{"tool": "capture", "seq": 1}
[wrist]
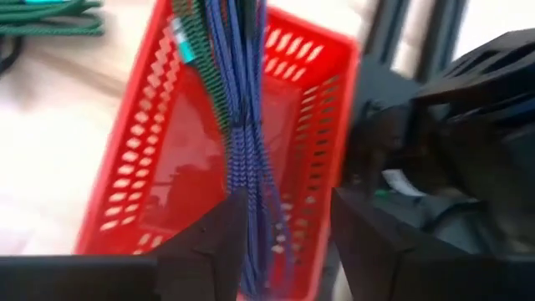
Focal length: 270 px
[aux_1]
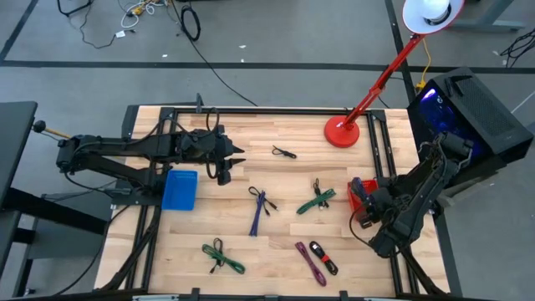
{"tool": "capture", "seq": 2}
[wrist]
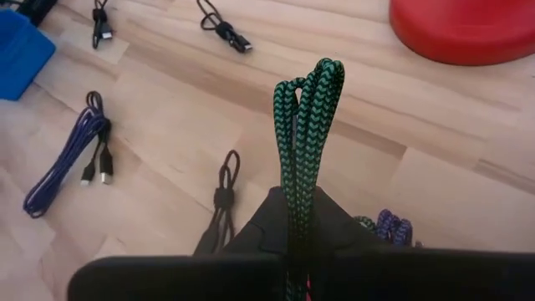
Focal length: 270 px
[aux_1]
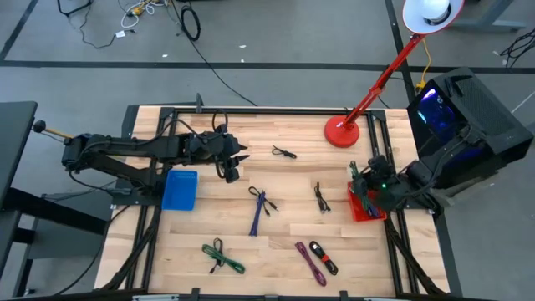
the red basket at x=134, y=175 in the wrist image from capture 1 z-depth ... 14.8 centimeters.
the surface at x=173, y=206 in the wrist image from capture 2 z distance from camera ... 29.4 centimeters.
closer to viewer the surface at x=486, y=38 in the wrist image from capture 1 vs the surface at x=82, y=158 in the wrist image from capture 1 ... The surface at x=82, y=158 in the wrist image from capture 1.
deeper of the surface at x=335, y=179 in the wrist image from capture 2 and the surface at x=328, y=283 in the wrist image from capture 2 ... The surface at x=335, y=179 in the wrist image from capture 2.
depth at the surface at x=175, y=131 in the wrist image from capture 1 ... 18.3 centimeters.
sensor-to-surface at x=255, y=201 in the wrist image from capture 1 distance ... 13.9 centimeters.
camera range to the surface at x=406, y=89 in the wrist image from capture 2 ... 24.5 centimeters.
